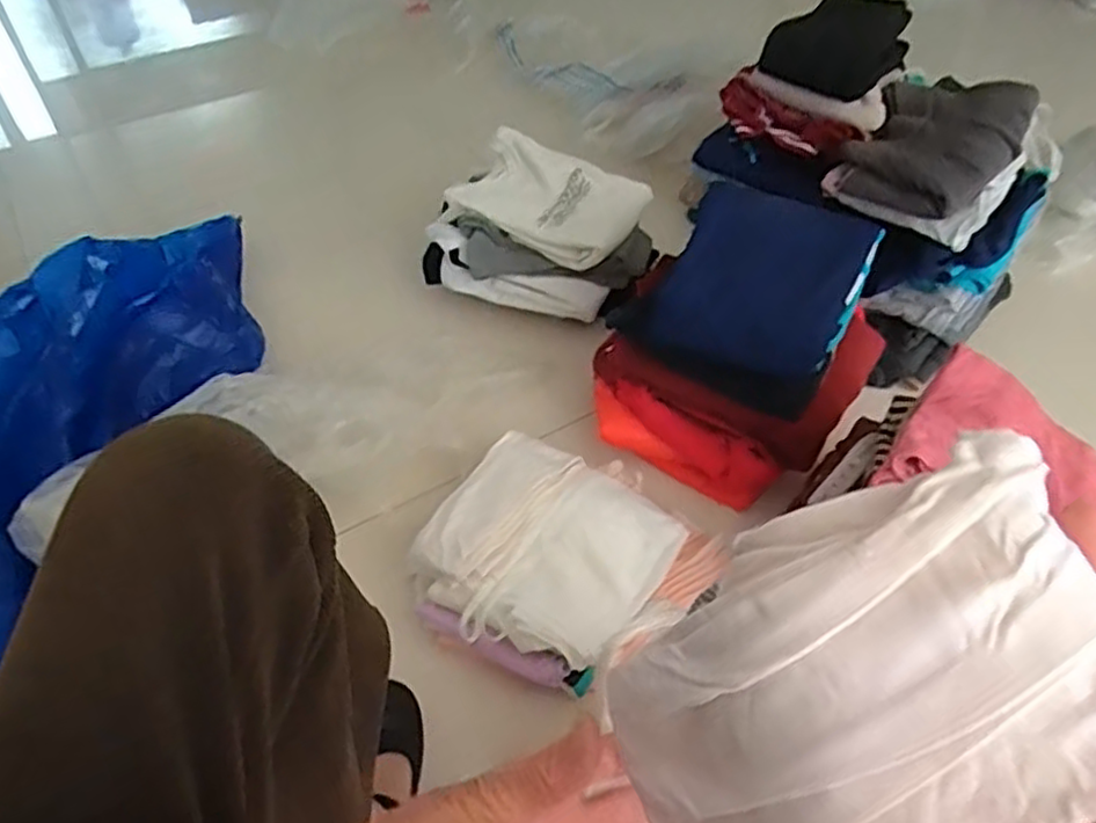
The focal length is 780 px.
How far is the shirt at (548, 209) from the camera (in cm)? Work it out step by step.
Edges: (451, 187), (607, 257)
Physical size ≈ 24.5 cm
Apparent size = sqrt((607 - 451)^2 + (257 - 187)^2) = 171 px
Depth = focal length * physical size / apparent size = 780 * 24.5 / 171 = 111.8 cm
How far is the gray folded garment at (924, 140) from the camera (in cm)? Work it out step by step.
Edges: (843, 151), (1021, 151)
Physical size ≈ 23.6 cm
Apparent size = 1021 - 843 = 178 px
Depth = focal length * physical size / apparent size = 780 * 23.6 / 178 = 103.4 cm
